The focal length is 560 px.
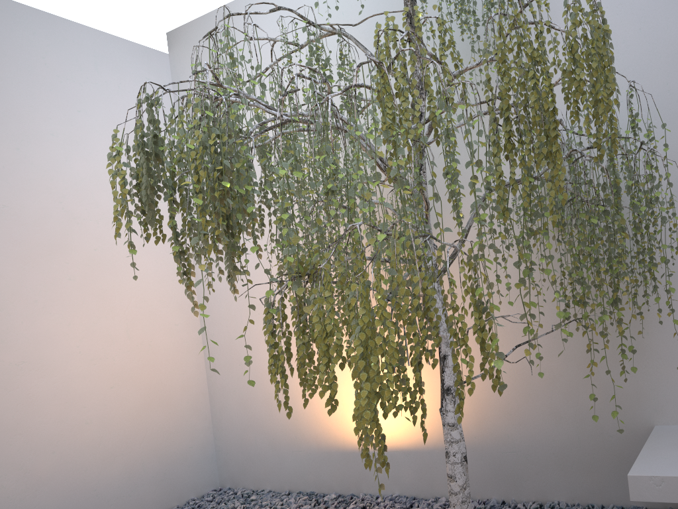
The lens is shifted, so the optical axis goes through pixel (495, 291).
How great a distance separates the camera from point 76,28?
11.6 feet

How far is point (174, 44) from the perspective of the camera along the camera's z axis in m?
4.07

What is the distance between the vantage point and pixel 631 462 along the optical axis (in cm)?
283

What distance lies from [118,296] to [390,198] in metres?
1.91

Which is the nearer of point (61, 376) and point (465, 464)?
point (465, 464)

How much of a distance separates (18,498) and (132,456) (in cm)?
62

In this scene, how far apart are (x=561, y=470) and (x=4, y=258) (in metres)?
3.30

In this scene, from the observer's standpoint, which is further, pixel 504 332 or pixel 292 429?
pixel 292 429

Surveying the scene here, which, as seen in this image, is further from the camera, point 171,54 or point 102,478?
point 171,54

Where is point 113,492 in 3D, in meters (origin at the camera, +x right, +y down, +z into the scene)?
(-2.35, 1.25, 3.46)

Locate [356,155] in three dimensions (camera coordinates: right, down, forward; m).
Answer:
(-0.38, -0.37, 1.51)

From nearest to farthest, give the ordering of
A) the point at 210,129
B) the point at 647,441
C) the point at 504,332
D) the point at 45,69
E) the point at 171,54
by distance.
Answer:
the point at 210,129, the point at 647,441, the point at 504,332, the point at 45,69, the point at 171,54

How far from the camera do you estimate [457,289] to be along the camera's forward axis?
320 centimetres

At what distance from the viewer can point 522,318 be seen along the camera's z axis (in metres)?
1.92

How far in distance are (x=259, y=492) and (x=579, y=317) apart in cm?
262

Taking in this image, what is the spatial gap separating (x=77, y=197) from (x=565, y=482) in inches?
135

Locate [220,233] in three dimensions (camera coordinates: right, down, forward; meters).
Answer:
(-0.89, -0.19, 1.80)

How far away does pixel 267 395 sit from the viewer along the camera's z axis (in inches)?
152

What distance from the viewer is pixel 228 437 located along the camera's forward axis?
4052 millimetres

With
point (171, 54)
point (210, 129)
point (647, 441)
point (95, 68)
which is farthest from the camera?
point (171, 54)

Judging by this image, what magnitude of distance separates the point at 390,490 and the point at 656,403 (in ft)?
5.72

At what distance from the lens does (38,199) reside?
325 cm

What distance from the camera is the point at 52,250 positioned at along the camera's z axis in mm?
3296
